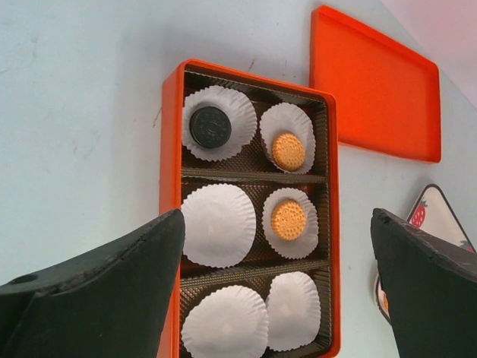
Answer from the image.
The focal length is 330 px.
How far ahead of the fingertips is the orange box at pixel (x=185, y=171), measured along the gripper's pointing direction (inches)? 4.7 in
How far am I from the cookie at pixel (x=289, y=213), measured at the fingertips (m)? 0.260 m
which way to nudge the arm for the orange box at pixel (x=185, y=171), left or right left
